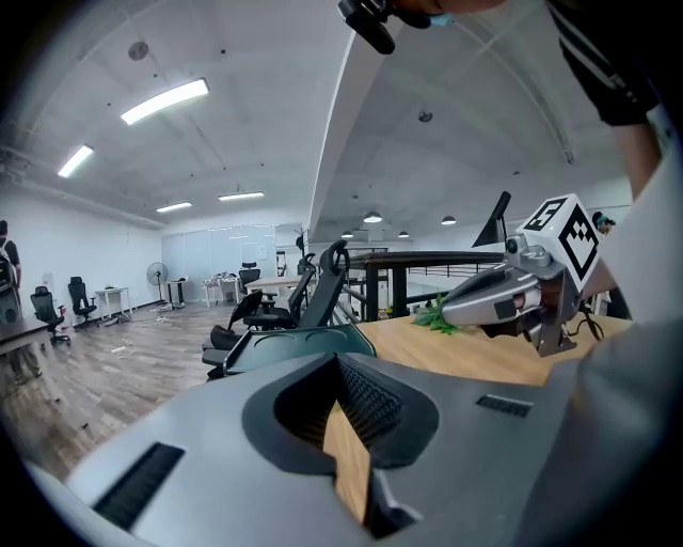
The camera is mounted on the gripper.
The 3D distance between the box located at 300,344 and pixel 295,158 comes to 4.73 metres.
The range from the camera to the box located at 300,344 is 0.30 metres.
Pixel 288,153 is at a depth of 3.36 metres.
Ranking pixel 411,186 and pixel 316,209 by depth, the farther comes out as pixel 411,186.
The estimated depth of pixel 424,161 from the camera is 3.66 metres.
